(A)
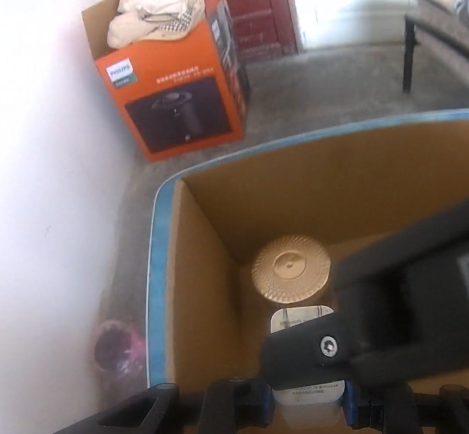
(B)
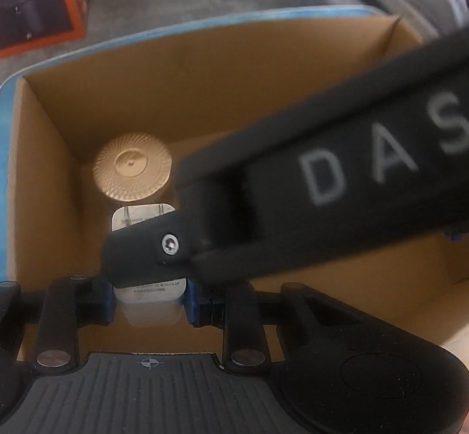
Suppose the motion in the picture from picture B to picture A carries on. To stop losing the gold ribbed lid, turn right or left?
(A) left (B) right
(B)
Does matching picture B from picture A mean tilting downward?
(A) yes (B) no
(A)
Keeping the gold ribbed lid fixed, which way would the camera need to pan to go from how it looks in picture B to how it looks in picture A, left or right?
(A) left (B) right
(A)
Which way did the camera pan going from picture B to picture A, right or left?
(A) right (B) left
(B)
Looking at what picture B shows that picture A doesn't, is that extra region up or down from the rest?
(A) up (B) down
(B)
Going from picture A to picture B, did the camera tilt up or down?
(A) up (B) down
(B)
